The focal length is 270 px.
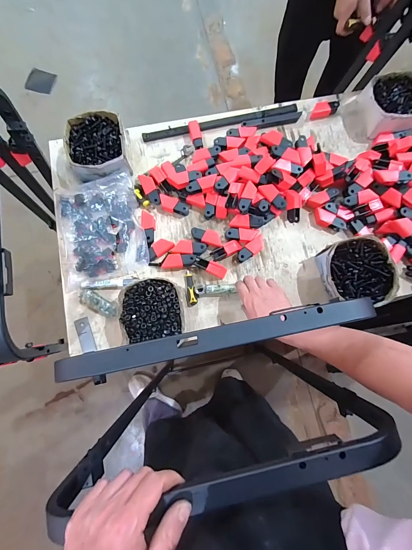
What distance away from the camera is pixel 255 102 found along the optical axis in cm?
160.7

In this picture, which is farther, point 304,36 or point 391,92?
point 304,36

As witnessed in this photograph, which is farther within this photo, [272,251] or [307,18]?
[307,18]

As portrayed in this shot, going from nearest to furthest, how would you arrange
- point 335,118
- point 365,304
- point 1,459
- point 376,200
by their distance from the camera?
1. point 365,304
2. point 376,200
3. point 335,118
4. point 1,459

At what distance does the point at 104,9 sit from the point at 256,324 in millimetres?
2284

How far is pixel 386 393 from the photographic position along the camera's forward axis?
39.2 cm

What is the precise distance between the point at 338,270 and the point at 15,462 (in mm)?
1663

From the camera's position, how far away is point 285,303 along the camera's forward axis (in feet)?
1.827

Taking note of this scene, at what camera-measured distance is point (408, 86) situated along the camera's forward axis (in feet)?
2.326

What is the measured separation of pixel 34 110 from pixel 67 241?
148.1 centimetres

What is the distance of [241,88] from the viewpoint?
164.1 cm

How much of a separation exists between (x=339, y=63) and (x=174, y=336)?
4.784 feet

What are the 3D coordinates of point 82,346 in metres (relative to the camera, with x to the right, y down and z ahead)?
(-0.297, 0.170, 0.672)

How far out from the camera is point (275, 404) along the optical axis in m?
1.332

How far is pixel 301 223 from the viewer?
707mm

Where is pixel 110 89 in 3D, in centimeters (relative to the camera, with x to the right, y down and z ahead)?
(-58.4, -114.5, 163.2)

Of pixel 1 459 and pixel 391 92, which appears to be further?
pixel 1 459

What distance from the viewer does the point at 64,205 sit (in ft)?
2.273

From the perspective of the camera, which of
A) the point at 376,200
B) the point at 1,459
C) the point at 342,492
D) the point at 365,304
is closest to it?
the point at 365,304

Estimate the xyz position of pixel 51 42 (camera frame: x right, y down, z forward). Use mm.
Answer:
(-942, -1431, 1623)

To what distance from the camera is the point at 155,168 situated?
0.704 m

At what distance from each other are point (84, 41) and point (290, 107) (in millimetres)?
1648

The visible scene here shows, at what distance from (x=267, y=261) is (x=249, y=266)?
0.050 metres
